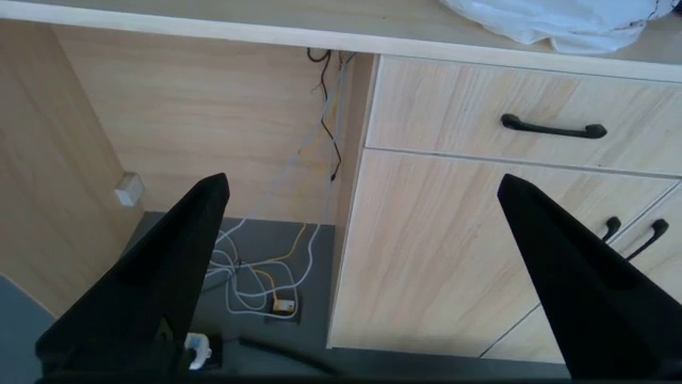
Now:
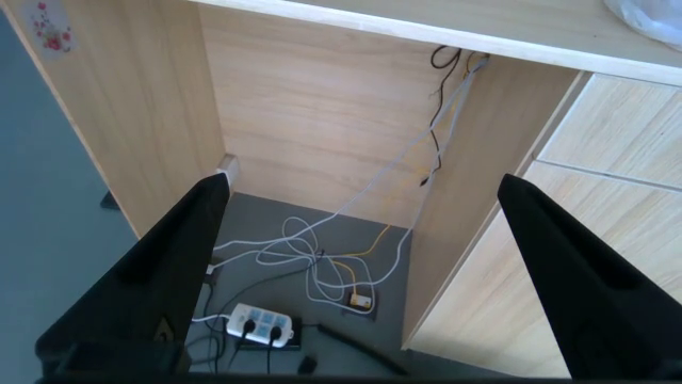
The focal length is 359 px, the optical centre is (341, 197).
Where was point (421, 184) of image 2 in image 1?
[331, 179]
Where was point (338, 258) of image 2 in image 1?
[258, 265]
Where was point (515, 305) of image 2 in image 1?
[409, 290]
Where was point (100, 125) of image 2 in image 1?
out of view
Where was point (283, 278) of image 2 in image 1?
[202, 294]
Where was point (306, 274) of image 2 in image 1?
[225, 287]
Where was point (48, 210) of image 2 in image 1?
out of view
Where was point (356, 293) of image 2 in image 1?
[277, 299]
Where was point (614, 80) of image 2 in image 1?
[401, 61]
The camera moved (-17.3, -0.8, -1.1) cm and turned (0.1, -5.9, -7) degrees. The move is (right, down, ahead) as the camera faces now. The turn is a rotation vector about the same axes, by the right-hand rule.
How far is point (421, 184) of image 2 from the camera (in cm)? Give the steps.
Same point in image 1: (331, 179)
Lens distortion: small
Corrected for the turn = (331, 179) rotated by (-0.1, 5.9, 7) degrees = (370, 181)
Parallax in x = 370 − 421 = -51 px
Pixels from centre = 370 − 341 = 29 px
Depth = (focal length × move right − pixels from centre × move ahead) ÷ parallax = (359 × (-17.3) − 29 × (-1.1)) ÷ (-51) = (-6210.7 − (-31.9)) ÷ (-51) = -6178.8 ÷ (-51) = 121.2 cm
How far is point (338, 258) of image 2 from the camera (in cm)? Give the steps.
Same point in image 1: (258, 265)
Lens distortion: small
Corrected for the turn = (258, 265) rotated by (-0.1, 5.9, 7) degrees = (289, 256)
Parallax in x = 289 − 338 = -49 px
Pixels from centre = 289 − 341 = -52 px
Depth = (focal length × move right − pixels from centre × move ahead) ÷ parallax = (359 × (-17.3) − (-52) × (-1.1)) ÷ (-49) = (-6210.7 − 57.2) ÷ (-49) = -6267.9 ÷ (-49) = 127.9 cm
